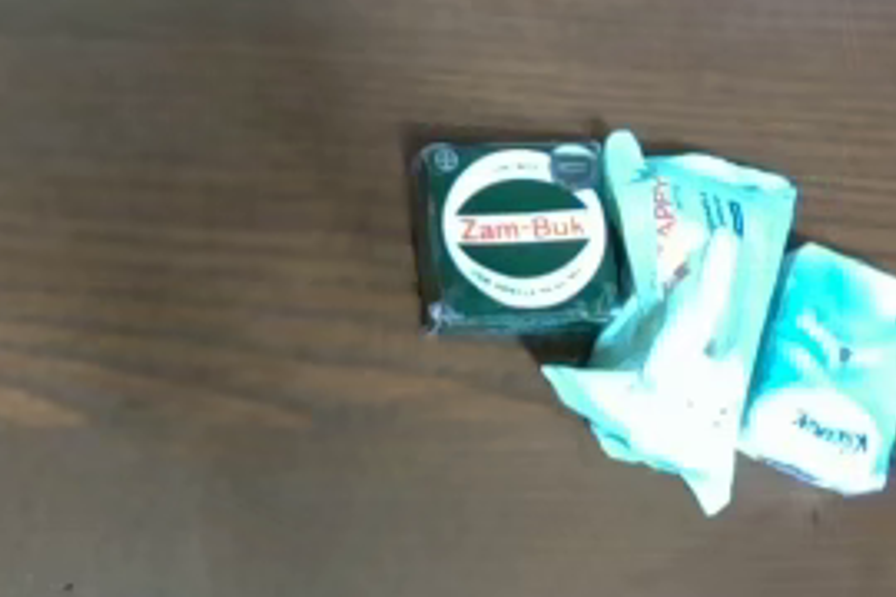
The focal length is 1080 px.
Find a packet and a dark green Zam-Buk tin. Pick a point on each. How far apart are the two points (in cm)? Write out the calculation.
Packet: at (847, 326), depth ≈ 36.3 cm
Dark green Zam-Buk tin: at (522, 260), depth ≈ 36.1 cm
Difference in the image plane ≈ 11.3 cm
Depth difference = 36.3 − 36.1 = 0.2 cm
Distance = √(difference in the image plane² + depth difference²) = √(11.3² + 0.2²) = 11.3 cm
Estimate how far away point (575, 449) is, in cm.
37.8
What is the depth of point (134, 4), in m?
0.389
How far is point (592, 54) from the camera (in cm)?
40.3
